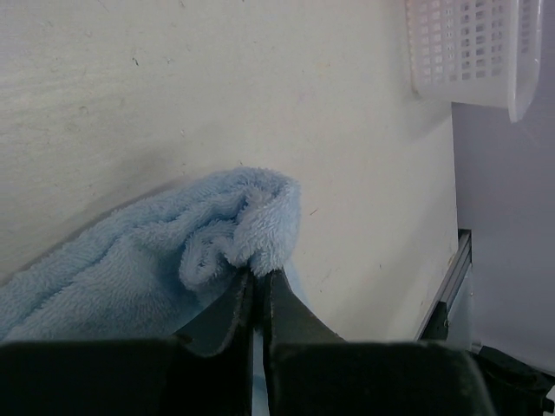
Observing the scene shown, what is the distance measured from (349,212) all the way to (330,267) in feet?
0.171

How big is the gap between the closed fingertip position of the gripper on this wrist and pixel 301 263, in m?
0.105

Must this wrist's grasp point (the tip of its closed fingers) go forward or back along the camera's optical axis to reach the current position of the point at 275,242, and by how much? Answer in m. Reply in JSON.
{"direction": "back", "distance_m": 0.021}

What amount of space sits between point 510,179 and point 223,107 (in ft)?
1.885

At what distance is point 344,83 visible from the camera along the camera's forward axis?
28.1 centimetres

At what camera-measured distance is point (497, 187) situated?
59.2 centimetres

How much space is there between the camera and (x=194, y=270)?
0.136 metres

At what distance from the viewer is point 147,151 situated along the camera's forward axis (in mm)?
155

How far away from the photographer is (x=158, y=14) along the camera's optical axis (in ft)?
0.505

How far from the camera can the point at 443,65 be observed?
1.175 feet

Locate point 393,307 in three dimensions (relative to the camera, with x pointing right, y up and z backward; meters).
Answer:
(0.130, -0.114, -0.398)

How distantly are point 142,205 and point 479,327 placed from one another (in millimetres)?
814

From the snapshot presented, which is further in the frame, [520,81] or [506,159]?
[506,159]

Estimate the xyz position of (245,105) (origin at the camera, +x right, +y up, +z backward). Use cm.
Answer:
(-2.2, 6.2, -19.9)

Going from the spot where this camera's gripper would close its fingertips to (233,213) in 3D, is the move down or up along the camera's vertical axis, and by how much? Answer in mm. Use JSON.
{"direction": "up", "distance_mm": 23}

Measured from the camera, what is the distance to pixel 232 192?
0.148m

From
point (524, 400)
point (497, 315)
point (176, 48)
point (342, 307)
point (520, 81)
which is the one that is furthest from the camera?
point (497, 315)

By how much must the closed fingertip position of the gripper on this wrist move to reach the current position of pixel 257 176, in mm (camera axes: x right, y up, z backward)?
(-3, 40, -1)

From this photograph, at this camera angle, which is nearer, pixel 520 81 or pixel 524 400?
pixel 524 400

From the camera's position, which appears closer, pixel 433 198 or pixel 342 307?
pixel 342 307

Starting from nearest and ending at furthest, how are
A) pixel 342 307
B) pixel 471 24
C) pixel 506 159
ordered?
pixel 342 307 < pixel 471 24 < pixel 506 159

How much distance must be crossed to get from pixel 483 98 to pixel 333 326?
27.2 cm

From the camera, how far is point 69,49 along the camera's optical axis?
0.420 ft

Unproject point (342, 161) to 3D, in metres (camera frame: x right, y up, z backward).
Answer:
(0.050, 0.041, -0.285)

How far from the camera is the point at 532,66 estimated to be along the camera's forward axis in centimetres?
47.2

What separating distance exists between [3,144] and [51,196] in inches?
0.89

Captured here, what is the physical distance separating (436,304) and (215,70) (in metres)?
0.507
